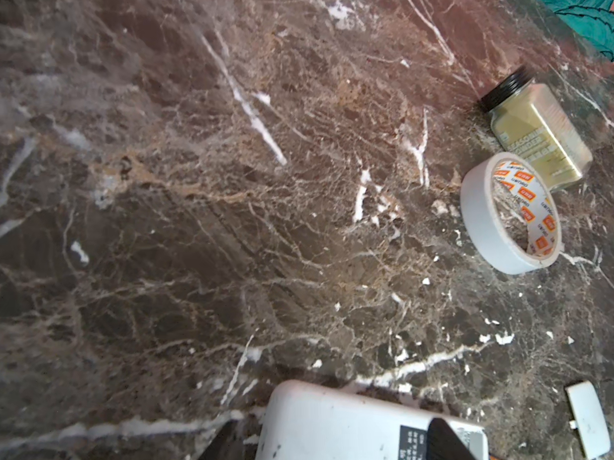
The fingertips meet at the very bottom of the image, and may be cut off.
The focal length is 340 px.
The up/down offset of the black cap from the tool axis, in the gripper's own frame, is 7.9 centimeters up.
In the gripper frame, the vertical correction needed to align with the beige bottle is 4.4 centimeters up.
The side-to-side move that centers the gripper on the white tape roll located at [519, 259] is 14.0 centimeters to the right.
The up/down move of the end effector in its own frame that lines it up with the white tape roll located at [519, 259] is 3.0 centimeters down.
